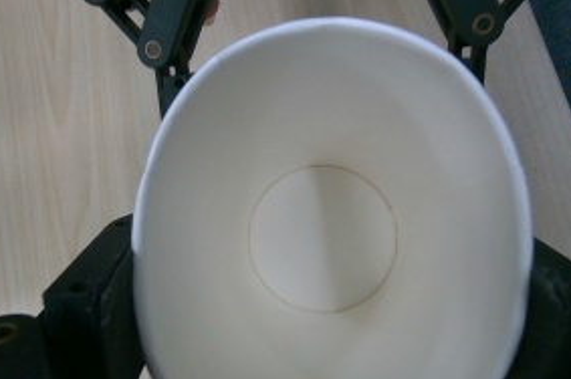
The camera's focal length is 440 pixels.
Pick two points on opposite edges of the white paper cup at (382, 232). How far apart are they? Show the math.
True size ~ 6.9 cm
Opposite edges: (134, 232), (529, 232)
Apparent size = 529 - 134 = 395 px
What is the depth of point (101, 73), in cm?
25.9
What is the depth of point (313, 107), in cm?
9.8
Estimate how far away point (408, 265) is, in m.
0.120
